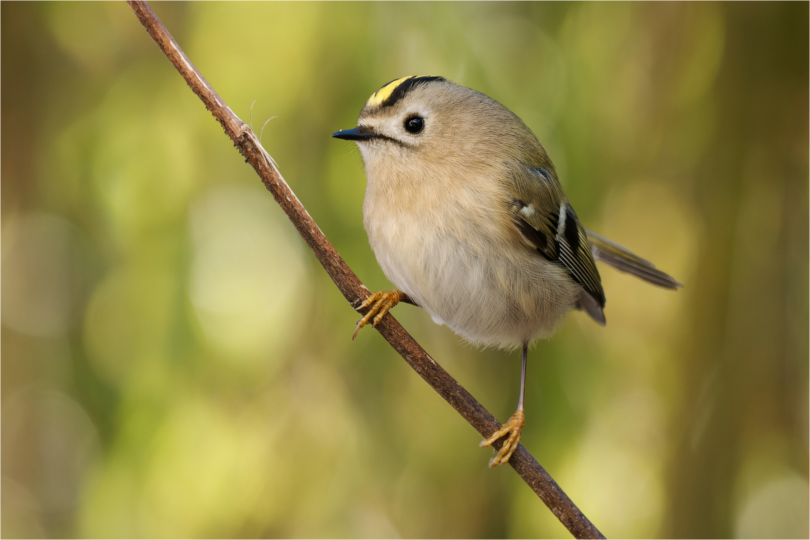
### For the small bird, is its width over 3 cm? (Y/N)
Y

